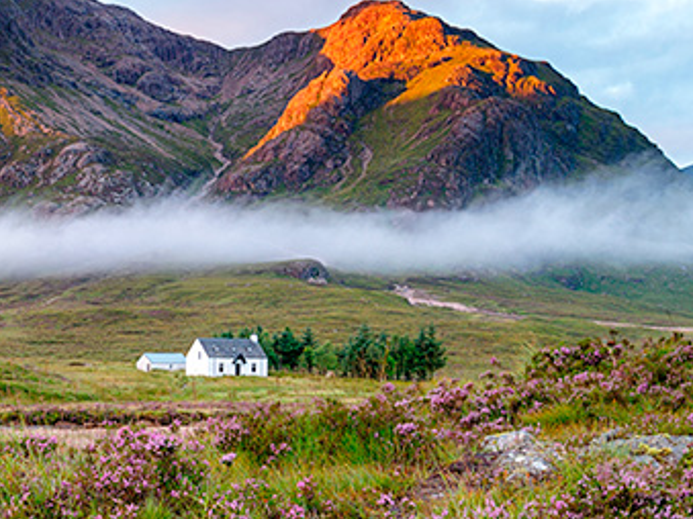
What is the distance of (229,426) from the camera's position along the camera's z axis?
33.3ft

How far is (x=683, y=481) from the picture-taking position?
789cm

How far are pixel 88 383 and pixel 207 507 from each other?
6661 cm

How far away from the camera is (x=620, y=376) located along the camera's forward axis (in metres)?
13.8

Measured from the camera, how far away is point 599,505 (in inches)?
269

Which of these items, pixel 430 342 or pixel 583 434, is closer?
pixel 583 434

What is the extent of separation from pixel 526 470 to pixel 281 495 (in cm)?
288

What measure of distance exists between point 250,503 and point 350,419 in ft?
12.1

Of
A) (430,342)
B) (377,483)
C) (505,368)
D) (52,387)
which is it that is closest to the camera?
(377,483)

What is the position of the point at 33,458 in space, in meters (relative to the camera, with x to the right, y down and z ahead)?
(-3.45, 2.26, 7.24)

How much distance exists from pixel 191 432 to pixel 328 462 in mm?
2483

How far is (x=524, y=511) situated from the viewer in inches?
265

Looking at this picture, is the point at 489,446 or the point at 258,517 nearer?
the point at 258,517

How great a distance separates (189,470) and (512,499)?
10.0 ft

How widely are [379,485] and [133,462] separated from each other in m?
2.69

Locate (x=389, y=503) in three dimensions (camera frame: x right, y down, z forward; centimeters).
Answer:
(28, 245, 759)

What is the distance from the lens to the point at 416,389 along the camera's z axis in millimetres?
13344

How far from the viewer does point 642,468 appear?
8.13 m

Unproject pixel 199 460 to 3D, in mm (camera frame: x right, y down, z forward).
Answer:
(-1719, 2294, 7895)

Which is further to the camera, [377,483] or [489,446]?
[489,446]

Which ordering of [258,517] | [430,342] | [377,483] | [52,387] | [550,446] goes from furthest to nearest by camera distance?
[430,342] > [52,387] > [550,446] > [377,483] > [258,517]

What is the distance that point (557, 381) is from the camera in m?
13.8

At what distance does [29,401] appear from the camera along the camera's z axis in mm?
49539
